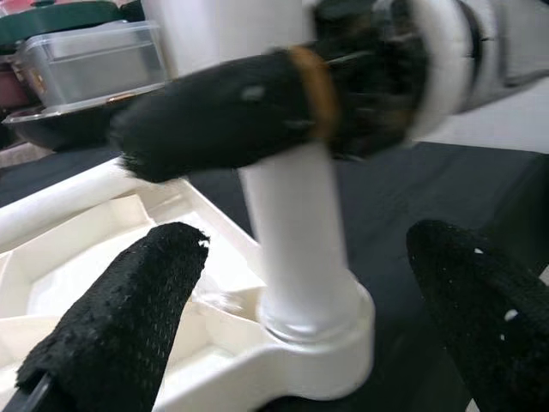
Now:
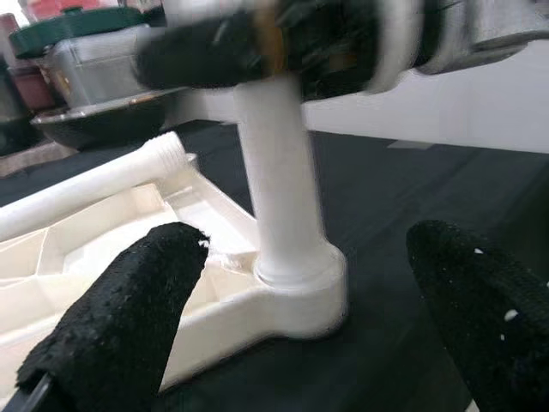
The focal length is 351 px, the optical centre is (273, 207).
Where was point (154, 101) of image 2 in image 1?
[134, 99]
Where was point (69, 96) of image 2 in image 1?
[43, 95]
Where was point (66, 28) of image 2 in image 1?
[37, 23]
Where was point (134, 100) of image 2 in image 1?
[112, 99]
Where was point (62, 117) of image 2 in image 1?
[36, 117]
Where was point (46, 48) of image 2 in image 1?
[17, 44]
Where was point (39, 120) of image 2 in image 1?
[12, 120]
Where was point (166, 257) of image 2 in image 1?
on the gripper
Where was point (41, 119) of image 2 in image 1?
[14, 119]
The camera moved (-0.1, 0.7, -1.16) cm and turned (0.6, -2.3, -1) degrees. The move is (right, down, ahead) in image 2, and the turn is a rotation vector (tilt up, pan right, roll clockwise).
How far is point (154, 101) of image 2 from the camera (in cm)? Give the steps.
In image 1: (134, 99)
Lens distortion: small
Without the rotation = (134, 99) rotated by (-0.6, 2.3, 1) degrees = (152, 102)
Shift in x = 152 − 154 = -2 px, too small to triangulate
Depth by eye ≈ 83.3 cm
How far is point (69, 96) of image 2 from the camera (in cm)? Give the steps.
In image 1: (43, 95)
Lens distortion: small
Without the rotation = (43, 95) rotated by (-0.6, 2.3, 1) degrees = (65, 98)
Shift in x = 65 − 69 = -4 px, too small to triangulate
Depth by eye ≈ 83.4 cm
